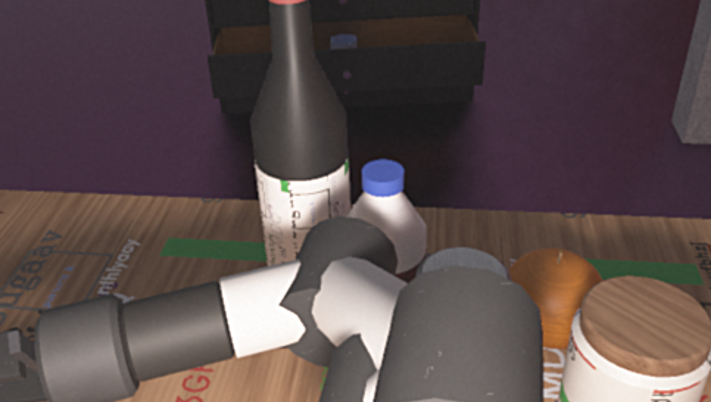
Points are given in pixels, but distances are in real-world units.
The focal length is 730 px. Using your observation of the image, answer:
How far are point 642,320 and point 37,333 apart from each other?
0.364 m

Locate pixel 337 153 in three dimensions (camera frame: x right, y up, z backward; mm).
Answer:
(-14, 37, -567)

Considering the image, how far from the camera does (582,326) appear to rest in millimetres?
478

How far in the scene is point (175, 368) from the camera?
16.74 inches

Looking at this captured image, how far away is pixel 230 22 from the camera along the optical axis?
7.729 ft

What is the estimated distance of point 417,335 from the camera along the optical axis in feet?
0.918

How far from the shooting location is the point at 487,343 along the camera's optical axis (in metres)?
0.270

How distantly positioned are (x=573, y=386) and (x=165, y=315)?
271 millimetres

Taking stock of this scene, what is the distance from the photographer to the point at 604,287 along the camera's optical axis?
0.494 m

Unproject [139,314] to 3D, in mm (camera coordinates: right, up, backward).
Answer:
(-125, -65, -419)

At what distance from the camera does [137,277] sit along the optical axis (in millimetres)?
704

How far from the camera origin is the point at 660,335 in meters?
0.459

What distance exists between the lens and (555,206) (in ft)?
6.752

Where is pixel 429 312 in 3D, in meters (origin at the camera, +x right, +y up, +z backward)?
(0.028, -0.043, -0.287)
